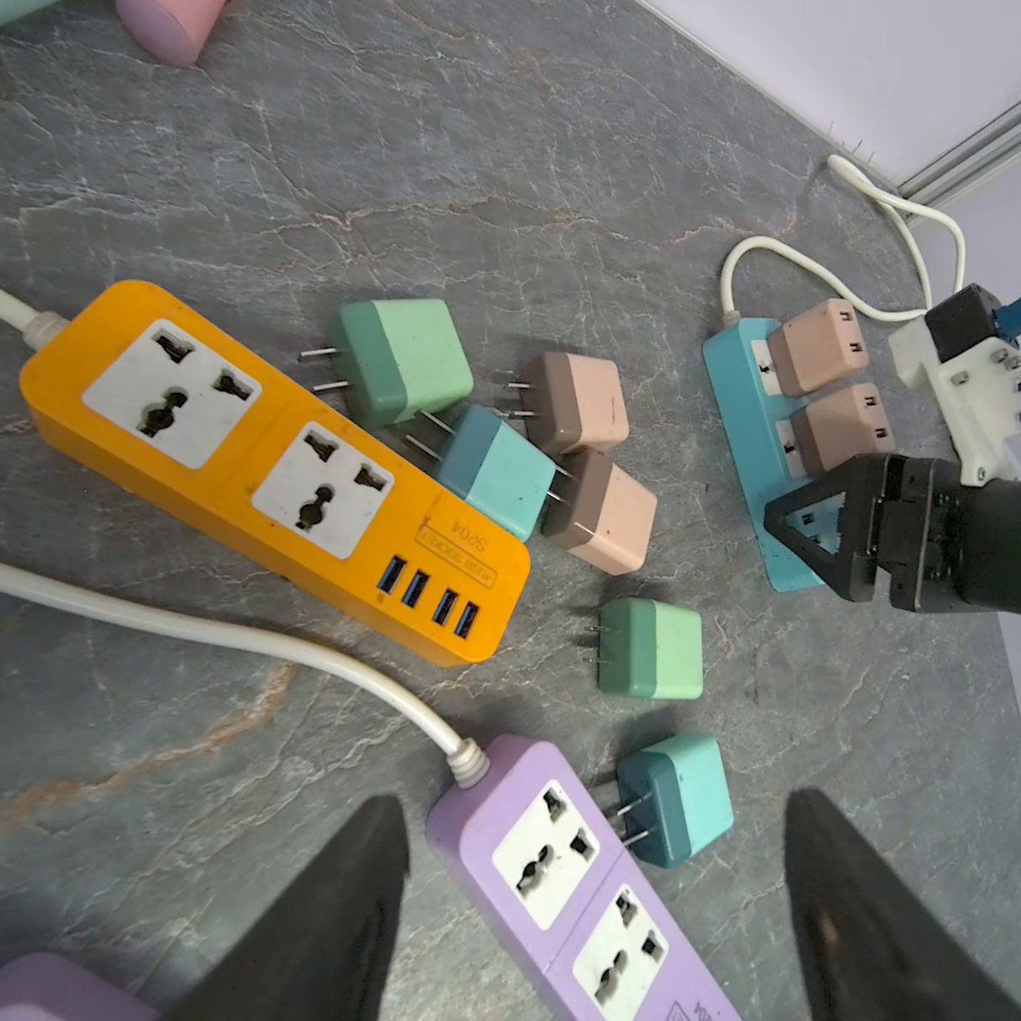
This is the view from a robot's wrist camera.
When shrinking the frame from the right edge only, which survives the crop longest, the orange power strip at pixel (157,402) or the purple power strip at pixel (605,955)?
The orange power strip
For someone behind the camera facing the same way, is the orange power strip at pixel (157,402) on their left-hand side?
Yes
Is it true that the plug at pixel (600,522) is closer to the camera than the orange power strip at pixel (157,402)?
No
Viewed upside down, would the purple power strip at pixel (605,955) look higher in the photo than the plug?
Yes
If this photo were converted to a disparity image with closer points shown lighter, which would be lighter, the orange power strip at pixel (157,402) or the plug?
The orange power strip
